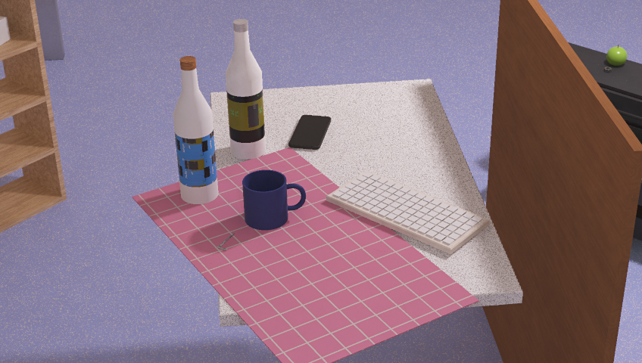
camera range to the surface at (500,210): 2.76 m
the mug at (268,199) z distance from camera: 2.10 m
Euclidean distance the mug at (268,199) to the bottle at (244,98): 0.29 m
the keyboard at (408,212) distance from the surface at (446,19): 2.76 m
